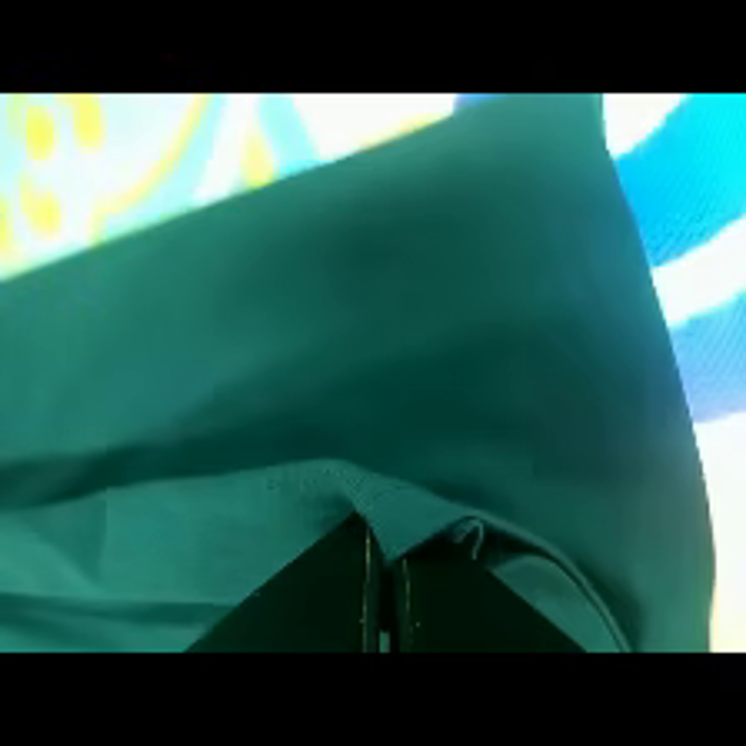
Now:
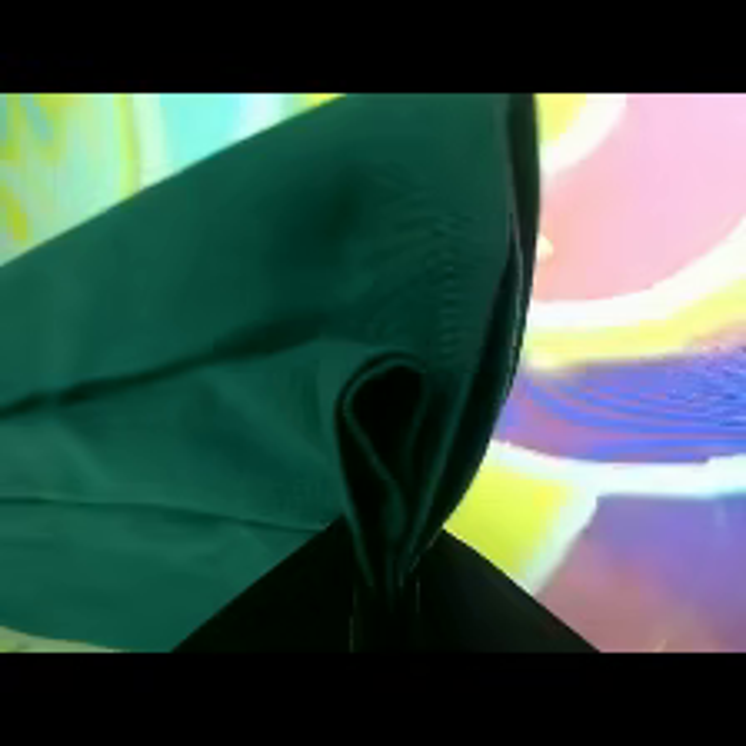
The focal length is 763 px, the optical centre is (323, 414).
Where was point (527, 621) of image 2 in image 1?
on the gripper
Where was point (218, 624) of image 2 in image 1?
on the gripper
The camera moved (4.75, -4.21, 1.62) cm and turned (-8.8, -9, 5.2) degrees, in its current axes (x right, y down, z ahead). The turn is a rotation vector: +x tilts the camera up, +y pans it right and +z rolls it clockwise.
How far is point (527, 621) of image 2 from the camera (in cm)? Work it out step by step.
Same point in image 1: it moves with the camera, so can't triangulate
Estimated depth ≈ 10.9 cm
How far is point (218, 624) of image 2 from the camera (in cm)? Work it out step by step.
Same point in image 1: it moves with the camera, so can't triangulate
Estimated depth ≈ 10.8 cm
